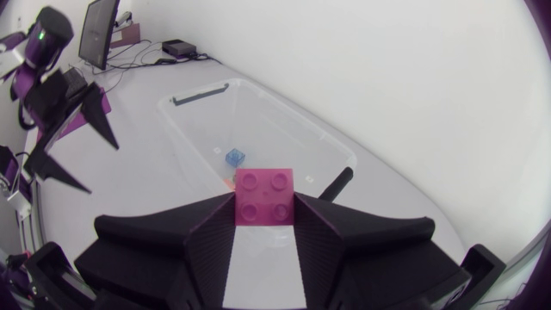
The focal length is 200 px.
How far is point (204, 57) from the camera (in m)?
0.923
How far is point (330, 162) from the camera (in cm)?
29.9
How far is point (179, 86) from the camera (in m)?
0.666
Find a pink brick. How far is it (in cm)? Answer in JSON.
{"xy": [264, 192], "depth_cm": 9.7}
